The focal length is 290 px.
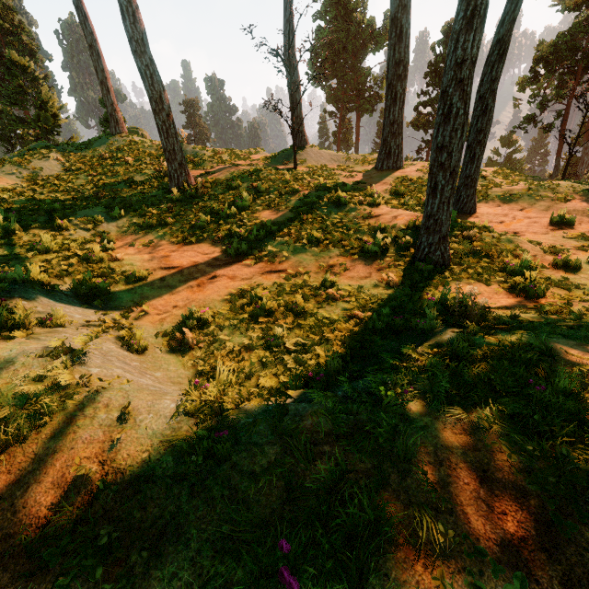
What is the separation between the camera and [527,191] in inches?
482

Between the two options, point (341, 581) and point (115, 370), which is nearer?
point (341, 581)

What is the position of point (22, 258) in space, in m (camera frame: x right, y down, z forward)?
(-6.47, -0.87, 7.01)

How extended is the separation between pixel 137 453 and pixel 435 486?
2.22 metres

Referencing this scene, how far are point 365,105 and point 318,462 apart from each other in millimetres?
57317

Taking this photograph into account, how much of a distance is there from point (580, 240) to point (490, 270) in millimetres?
4338

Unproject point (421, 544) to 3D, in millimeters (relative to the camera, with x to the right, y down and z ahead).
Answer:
(756, 1492, 1759)

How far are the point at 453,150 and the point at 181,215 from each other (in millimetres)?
9098

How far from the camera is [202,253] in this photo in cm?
897

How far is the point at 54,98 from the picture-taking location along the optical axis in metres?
31.2

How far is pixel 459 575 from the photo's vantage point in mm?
1651

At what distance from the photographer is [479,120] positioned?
9.78 metres

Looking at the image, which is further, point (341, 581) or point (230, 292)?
point (230, 292)

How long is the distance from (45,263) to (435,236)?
9.38m

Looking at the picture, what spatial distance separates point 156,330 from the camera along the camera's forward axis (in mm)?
5855

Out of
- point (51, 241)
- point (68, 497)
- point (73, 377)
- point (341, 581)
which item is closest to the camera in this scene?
point (341, 581)

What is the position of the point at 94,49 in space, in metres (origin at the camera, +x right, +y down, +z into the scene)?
(-12.09, -14.81, 17.78)

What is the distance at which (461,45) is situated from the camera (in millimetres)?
5332

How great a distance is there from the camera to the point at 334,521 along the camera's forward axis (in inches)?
68.1

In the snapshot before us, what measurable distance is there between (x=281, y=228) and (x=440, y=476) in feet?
28.0

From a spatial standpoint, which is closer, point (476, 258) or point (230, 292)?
point (230, 292)

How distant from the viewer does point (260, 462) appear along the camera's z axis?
2.12 metres

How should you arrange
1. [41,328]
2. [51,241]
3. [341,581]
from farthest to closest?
[51,241]
[41,328]
[341,581]
